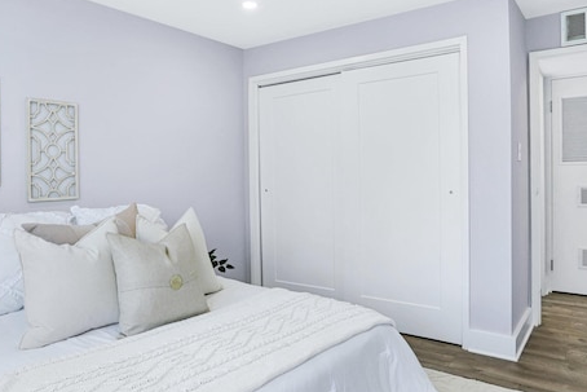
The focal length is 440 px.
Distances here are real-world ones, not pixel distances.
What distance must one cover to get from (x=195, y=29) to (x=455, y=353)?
10.4ft

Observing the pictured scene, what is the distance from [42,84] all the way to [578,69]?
180 inches

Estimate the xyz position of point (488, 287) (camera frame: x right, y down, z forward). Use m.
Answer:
(1.33, 0.63, 3.05)

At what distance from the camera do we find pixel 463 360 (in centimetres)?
299

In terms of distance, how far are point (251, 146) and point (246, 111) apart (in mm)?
341

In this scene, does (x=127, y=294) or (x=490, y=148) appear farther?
(x=490, y=148)

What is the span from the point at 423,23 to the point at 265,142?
5.67 ft

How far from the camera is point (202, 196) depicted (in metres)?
3.84

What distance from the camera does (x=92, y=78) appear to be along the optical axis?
3017 millimetres

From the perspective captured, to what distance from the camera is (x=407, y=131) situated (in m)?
3.37

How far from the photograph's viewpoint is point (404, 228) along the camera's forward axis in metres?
3.43

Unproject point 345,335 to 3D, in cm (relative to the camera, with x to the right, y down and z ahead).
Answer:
(20, 54, 175)

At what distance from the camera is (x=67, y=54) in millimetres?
2883

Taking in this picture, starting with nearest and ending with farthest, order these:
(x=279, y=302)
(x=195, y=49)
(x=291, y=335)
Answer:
1. (x=291, y=335)
2. (x=279, y=302)
3. (x=195, y=49)

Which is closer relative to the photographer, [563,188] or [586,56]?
[586,56]

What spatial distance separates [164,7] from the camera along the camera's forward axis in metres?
3.13

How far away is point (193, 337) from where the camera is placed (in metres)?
1.70

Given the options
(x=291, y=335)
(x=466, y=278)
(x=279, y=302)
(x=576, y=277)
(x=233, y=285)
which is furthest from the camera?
(x=576, y=277)

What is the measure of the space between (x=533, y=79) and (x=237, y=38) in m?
2.45

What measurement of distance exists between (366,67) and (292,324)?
2.37 meters

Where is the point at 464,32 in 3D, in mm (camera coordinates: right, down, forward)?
(1190, -1133, 3055)

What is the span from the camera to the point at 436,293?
3.32 meters

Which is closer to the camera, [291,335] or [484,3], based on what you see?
[291,335]
